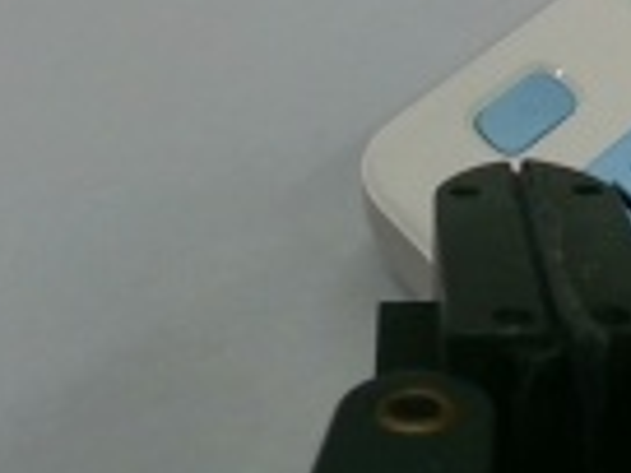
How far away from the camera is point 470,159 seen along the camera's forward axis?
0.177 metres

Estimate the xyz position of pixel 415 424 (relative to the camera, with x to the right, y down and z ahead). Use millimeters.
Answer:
(7, 14, 74)

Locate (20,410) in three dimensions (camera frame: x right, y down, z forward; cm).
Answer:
(-5.4, 3.2, 19.9)

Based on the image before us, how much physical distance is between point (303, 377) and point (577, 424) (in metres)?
0.116

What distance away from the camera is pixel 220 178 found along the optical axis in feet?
0.711

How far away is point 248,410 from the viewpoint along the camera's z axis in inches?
7.54

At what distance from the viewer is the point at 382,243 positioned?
188mm

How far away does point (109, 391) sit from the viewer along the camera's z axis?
198 millimetres

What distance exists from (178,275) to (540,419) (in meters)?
0.135

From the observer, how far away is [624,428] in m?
0.079

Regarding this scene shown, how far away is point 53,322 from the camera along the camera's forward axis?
0.207m

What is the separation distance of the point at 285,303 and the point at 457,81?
5.5 centimetres

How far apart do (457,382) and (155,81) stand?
6.67 inches

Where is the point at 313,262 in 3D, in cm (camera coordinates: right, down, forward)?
(0.0, 0.5, 20.4)

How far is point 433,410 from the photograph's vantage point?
0.246ft

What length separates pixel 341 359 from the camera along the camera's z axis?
19.4 cm

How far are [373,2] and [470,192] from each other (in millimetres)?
121
